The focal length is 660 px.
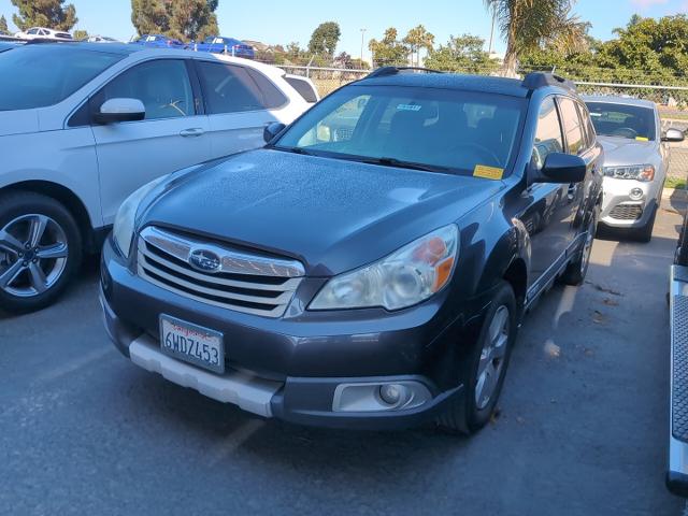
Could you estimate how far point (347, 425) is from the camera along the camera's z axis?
265cm

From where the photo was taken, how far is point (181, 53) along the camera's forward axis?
5.48m

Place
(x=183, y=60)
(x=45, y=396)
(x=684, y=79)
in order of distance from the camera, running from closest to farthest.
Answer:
(x=45, y=396) → (x=183, y=60) → (x=684, y=79)

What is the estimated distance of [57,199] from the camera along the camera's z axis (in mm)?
4500

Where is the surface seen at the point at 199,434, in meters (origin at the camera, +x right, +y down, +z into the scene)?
(-0.69, 0.84, 3.12)

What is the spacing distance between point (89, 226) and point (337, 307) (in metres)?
2.75

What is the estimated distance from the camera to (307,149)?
4.10 metres

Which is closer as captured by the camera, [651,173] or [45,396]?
[45,396]

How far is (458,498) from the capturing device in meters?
2.81

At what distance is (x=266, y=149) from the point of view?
4168 mm

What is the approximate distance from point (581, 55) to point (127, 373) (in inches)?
1385

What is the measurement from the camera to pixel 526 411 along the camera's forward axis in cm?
361

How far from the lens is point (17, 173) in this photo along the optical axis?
4.09 meters

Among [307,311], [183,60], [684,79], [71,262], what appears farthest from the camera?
[684,79]

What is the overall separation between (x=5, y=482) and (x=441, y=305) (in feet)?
6.30

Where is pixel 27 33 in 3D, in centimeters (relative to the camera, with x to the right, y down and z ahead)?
(-1909, -1351, 3959)

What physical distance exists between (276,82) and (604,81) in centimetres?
1860

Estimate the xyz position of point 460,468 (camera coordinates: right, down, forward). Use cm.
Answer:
(54, 97, 303)

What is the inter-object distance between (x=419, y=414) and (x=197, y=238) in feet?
3.94

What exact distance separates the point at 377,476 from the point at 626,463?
1.24 meters

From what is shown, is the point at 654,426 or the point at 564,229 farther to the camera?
the point at 564,229

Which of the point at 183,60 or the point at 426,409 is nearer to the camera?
the point at 426,409

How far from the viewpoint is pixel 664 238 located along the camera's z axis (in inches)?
330
